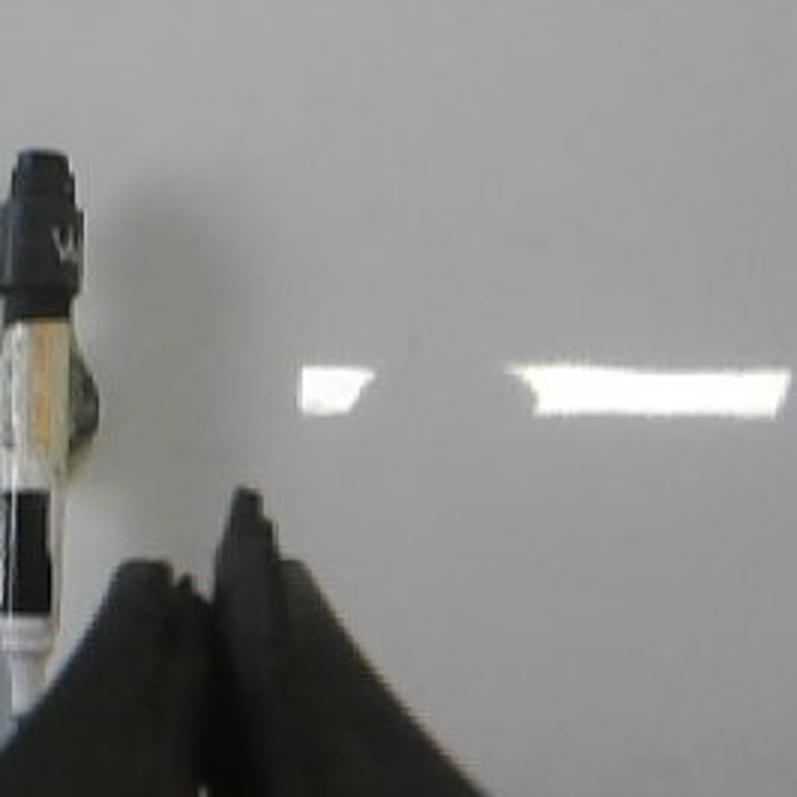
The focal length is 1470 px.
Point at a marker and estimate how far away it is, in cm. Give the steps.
Position in the image: (40, 408)
Opposite edges: (32, 151), (51, 651)
Apparent size = √((51 - 32)² + (651 - 151)²) = 500 px
Physical size ≈ 11.9 cm
Depth = focal length · physical size / apparent size = 1470 · 11.9 / 500 = 35.0 cm
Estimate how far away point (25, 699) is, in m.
0.352
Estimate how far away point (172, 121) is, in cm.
38.2
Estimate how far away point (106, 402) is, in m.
0.371
